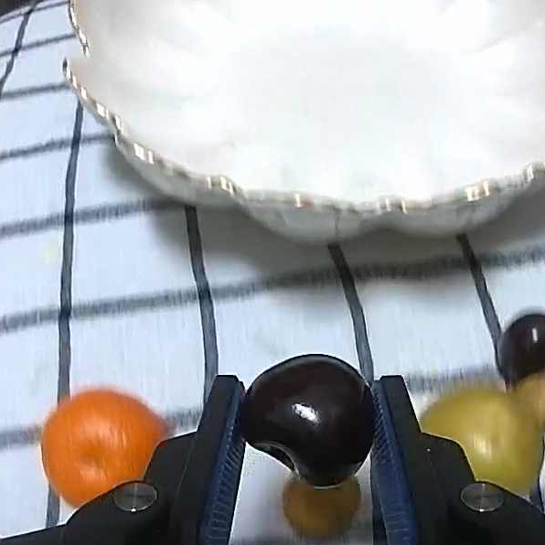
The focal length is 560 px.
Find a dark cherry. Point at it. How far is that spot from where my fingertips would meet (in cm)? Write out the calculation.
Where the fingertips would meet: at (306, 396), depth ~ 13.1 cm
Dark cherry: at (311, 410), depth ~ 10.8 cm
Forward = object depth - fingertip depth = 10.8 - 13.1 = -2.3 cm
Right of the fingertips ~ 0.1 cm
Down from the fingertips ~ -0.3 cm
Total distance = sqrt(forward**2 + right**2 + down**2) = sqrt((-2.3)**2 + 0.1**2 + (-0.3)**2) = 2.3 cm
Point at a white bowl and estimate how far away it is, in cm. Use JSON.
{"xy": [357, 63], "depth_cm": 31.2}
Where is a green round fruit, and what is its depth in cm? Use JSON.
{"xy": [498, 434], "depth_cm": 15.9}
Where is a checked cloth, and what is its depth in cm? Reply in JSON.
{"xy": [5, 269], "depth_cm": 23.6}
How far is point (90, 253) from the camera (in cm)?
24.2
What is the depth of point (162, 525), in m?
0.072
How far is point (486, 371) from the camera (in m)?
0.213
